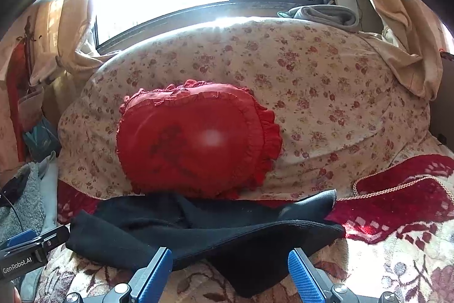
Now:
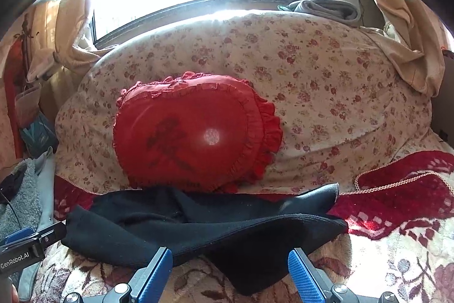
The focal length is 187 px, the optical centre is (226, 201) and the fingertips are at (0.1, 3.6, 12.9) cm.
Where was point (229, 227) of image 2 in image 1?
[230, 232]
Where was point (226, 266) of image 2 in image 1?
[227, 269]
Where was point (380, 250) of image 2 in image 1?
[377, 253]
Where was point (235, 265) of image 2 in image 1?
[236, 268]
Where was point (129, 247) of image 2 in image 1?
[132, 251]
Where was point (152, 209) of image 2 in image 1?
[155, 215]
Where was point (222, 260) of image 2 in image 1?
[224, 264]
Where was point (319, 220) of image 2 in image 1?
[315, 226]
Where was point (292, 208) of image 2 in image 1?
[291, 214]
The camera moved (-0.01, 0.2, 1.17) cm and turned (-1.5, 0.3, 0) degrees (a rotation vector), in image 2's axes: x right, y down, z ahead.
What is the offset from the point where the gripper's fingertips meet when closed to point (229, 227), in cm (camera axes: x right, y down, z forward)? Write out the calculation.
Same point in image 1: (230, 232)
Lens distortion: small
Corrected for the turn = (230, 232) rotated by (1.5, -0.3, 0) degrees = (229, 227)
Parallax in x = 229 - 229 = 0 px, too small to triangulate
Estimated depth ~ 18.7 cm
Right of the camera = (x - centre x) * depth / focal length = (229 - 226) * 18.7 / 187 = 0.3 cm
Down from the camera = (y - centre y) * depth / focal length = (227 - 201) * 18.7 / 187 = 2.6 cm
Offset = (right, down, depth) - fingertips = (0.3, 2.6, 18.7) - (0.1, 3.6, 12.9) = (0.2, -1.0, 5.8) cm
Is that point where the fingertips would close? no
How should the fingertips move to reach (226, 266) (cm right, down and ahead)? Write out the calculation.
Same point in image 1: (227, 269)
Lens distortion: small
Corrected for the turn = (227, 269) rotated by (1.5, -0.3, 0) degrees = (226, 264)
Parallax in y = 264 - 266 = -2 px, too small to triangulate
Estimated depth ~ 22.5 cm
Right of the camera ~ 0.0 cm
Down from the camera ~ 8.1 cm
Offset = (right, down, depth) - fingertips = (0.0, 8.1, 22.5) - (0.1, 3.6, 12.9) = (-0.1, 4.5, 9.6) cm
Is that point where the fingertips would close? no
